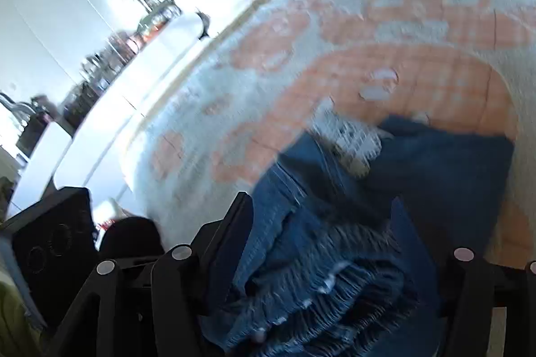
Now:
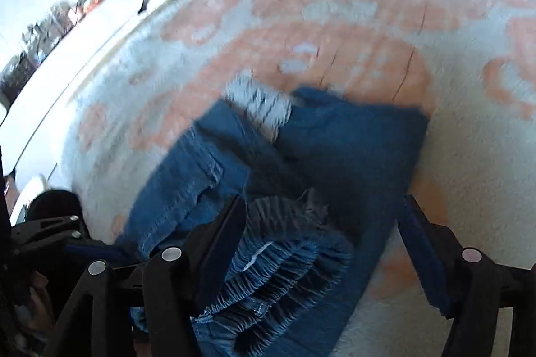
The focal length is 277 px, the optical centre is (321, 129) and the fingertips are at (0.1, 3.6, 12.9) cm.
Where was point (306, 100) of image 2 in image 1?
[395, 132]
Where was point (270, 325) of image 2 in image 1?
[355, 350]
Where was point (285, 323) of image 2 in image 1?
[368, 346]
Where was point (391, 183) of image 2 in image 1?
[479, 214]
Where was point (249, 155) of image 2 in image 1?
[334, 187]
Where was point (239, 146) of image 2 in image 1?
[324, 178]
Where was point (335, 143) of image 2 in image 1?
[423, 175]
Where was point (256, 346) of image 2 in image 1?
out of view
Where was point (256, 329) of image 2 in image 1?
[343, 355]
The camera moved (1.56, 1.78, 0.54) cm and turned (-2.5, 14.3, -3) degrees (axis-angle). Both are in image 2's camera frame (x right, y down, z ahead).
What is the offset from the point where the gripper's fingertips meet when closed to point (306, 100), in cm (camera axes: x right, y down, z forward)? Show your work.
In image 1: (395, 132)
Lens distortion: small
Corrected for the turn = (395, 132) rotated by (2.5, -14.3, 3) degrees = (324, 122)
Shift in y = 122 - 100 = 22 px
Pixels from centre = 122 - 129 = -7 px
Depth = (focal length * move down - pixels from centre * move ahead) / shift = (277 * 1.78 - (-7) * 0.54) / 22 = (493.06 - (-3.78)) / 22 = 496.84 / 22 = 22.6 cm
Right of the camera = (x - centre x) * depth / focal length = (306 - 321) * 22.6 / 277 = -1.2 cm
Down from the camera = (y - centre y) * depth / focal length = (100 - 129) * 22.6 / 277 = -2.4 cm
Offset = (right, down, depth) - fingertips = (-1.2, -2.4, 22.6) - (0.1, 3.6, 12.9) = (-1.3, -6.0, 9.7) cm
Would closing now pinch that exact spot? no
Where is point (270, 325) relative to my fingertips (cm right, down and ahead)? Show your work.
In image 1: (355, 350)
Lens distortion: too large to triangulate
Estimated depth: about 11.9 cm
Right of the camera: about -2.8 cm
Down from the camera: about 10.5 cm
Offset = (right, down, depth) - fingertips = (-2.8, 10.5, 11.9) - (0.1, 3.6, 12.9) = (-2.9, 6.9, -1.0) cm
Would closing now pinch that exact spot? no
